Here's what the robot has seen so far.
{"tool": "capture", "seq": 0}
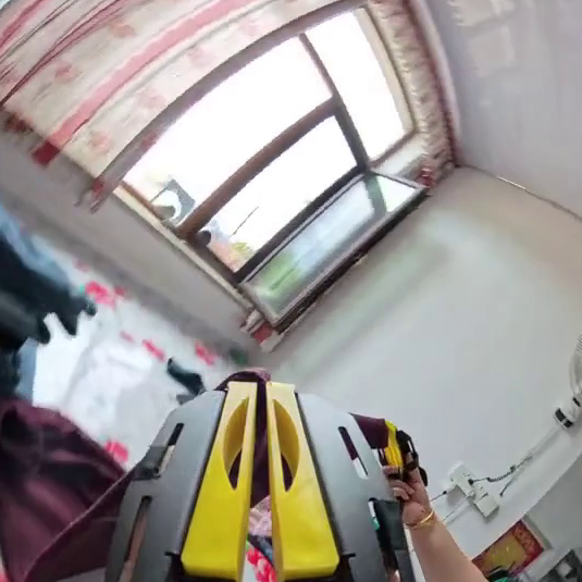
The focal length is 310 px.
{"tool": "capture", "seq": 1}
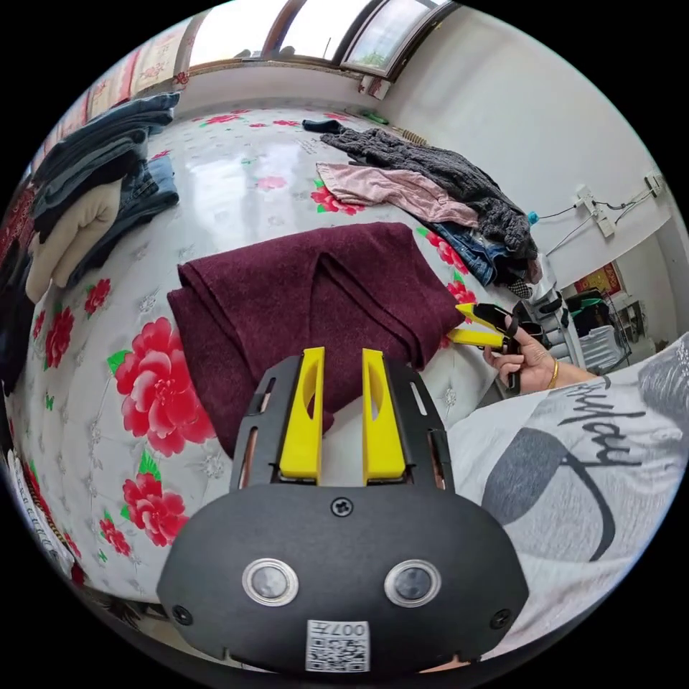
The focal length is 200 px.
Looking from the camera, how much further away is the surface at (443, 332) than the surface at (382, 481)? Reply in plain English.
0.31 m behind.
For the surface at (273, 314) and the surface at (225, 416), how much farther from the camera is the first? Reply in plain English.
0.07 m, approximately.
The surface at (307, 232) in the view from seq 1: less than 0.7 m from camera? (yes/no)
Yes.
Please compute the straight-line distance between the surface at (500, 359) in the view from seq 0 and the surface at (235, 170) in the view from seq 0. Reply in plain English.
My estimate is 2.38 m.
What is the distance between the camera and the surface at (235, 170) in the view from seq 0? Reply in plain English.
Depth: 2.41 m.
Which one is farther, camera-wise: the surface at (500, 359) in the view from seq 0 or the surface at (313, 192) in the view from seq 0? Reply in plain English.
the surface at (313, 192) in the view from seq 0
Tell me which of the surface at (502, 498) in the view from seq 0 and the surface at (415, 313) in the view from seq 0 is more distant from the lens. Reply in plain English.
The surface at (415, 313) in the view from seq 0, it's more distant.
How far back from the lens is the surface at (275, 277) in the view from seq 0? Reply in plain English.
I'd estimate 2.74 m.
